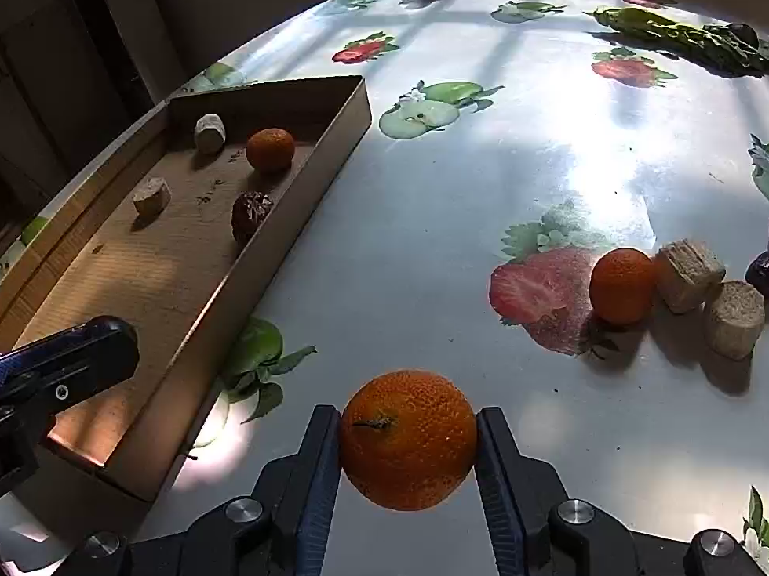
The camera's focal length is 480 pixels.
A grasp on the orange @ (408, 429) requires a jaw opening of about 3.3 cm.
